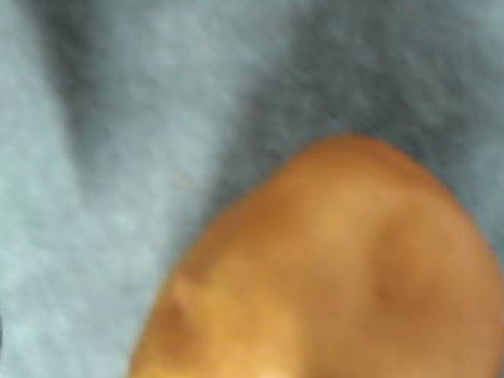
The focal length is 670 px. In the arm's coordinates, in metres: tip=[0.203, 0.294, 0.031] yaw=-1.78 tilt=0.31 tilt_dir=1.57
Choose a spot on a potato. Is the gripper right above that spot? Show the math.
Potato: at (315, 350)
Going straight down, the gripper lands at: (243, 321)
Error right in the picture ≈ 0.019 m
Error up in the picture ≈ 0.020 m (as if seen from straight overhead; perspective puts the point's pixel below the landing spot)
Picture right, in the arm's axes = (cos(yaw), sin(yaw)) = (cos(-1.78), sin(-1.78)) = (-0.208, -0.978)
Picture up, in the arm's axes = (-sin(yaw), cos(yaw)) = (0.978, -0.208)
Move = error right × picture right + error up × picture up = 0.019 × (-0.208, -0.978) + 0.020 × (0.978, -0.208) = (0.016, -0.023) m
New position = tip + move = (0.203, 0.294) + (0.016, -0.023) = (0.219, 0.271) m
Length of the move = √(0.016² + (-0.023)²) = 0.028 m
Lined up (within 0.02 m)? 0.028 ≥ 0.02, so no
